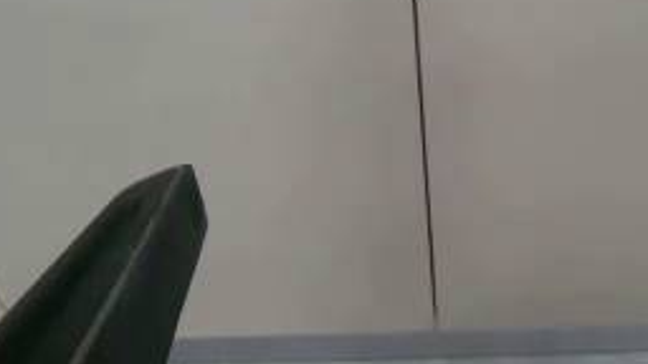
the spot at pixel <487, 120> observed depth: 60.9 centimeters
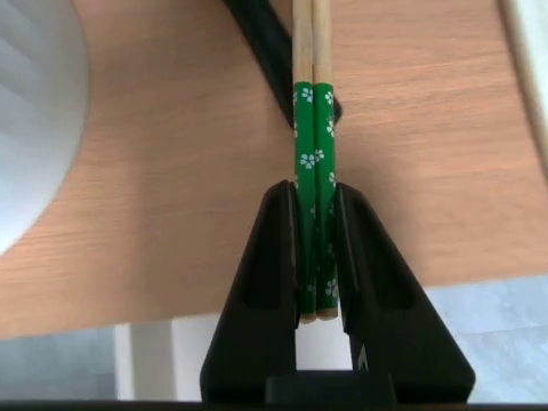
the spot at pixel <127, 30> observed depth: 16.2 centimeters
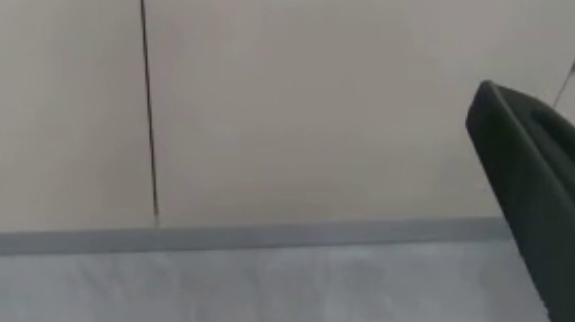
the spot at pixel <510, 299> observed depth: 89.0 centimeters
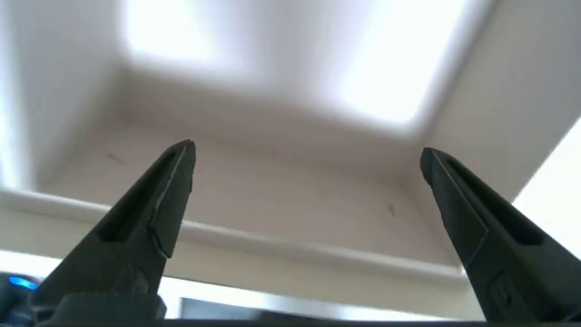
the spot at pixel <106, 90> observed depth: 27.8 centimeters
